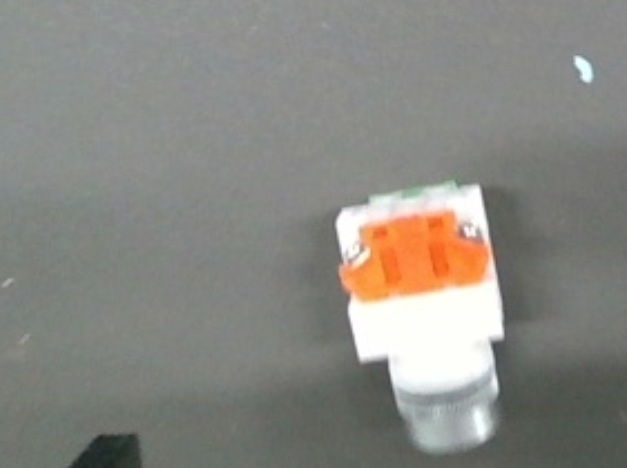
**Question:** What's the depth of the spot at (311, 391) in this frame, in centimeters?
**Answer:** Estimated at 25.3 centimeters.

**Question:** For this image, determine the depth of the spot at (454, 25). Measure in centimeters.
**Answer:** 21.6 centimeters.

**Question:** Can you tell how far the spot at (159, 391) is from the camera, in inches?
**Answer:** That's 10.3 inches.

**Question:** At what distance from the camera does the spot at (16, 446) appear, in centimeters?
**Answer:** 27.3 centimeters or so.

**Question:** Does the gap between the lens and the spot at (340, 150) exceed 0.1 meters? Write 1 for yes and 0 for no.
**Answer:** 1

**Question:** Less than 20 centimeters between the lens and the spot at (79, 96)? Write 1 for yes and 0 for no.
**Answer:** 0

